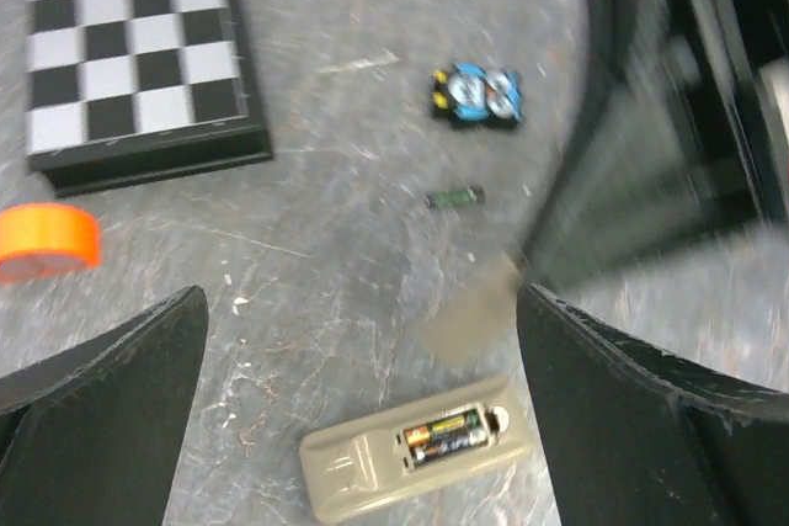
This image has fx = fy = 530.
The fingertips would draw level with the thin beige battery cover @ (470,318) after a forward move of 2.5 cm.
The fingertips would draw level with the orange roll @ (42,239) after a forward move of 12.1 cm.
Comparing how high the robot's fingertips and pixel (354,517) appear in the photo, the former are higher.
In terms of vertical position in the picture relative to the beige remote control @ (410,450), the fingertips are further up.
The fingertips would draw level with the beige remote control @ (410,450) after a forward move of 1.4 cm.
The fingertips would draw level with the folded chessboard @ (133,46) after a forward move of 27.1 cm.
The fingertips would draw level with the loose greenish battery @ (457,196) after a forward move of 18.3 cm.
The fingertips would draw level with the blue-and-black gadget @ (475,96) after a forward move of 25.9 cm.
